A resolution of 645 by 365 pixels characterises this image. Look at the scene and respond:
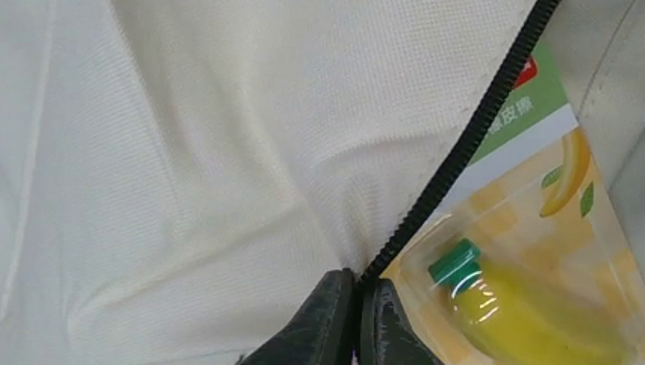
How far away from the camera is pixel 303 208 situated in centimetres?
19.1

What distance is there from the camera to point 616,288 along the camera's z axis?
0.205 meters

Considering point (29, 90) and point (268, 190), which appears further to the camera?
point (29, 90)

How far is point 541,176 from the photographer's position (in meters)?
0.187

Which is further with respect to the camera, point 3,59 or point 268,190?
point 3,59

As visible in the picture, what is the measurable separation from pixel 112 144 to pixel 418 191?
0.114 meters

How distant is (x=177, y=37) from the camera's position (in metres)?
0.204

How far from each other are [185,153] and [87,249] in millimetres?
62

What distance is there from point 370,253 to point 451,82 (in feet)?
0.162

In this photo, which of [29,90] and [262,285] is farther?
[29,90]

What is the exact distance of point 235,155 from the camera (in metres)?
0.202

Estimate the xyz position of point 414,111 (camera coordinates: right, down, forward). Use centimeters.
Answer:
(2.4, -1.8, 16.8)

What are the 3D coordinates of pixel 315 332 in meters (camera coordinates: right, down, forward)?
(-0.001, 0.024, 0.105)

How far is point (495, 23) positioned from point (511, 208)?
0.056 m

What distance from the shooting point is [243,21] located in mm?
194

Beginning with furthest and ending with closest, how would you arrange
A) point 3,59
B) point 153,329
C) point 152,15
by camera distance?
1. point 3,59
2. point 153,329
3. point 152,15

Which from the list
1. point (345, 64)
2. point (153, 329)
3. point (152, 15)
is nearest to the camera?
point (345, 64)

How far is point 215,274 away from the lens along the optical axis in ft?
0.703

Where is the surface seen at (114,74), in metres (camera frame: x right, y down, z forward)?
(-0.065, -0.034, 0.215)

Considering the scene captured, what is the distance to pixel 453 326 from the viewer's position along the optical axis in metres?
0.186

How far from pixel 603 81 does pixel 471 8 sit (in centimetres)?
4.6

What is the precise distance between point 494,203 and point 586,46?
0.051 meters

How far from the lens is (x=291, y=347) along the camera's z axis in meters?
0.098
